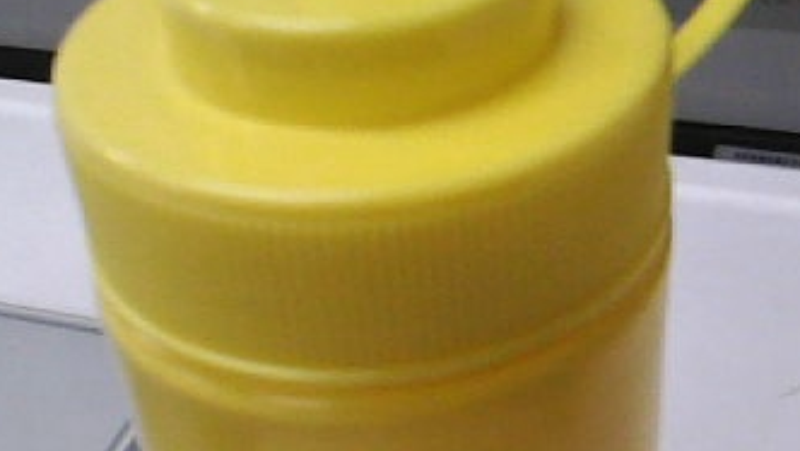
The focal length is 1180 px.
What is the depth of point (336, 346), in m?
0.102
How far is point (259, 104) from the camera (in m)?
0.100
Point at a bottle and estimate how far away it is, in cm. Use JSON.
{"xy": [367, 119], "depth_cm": 9.9}
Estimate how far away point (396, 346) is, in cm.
10.2
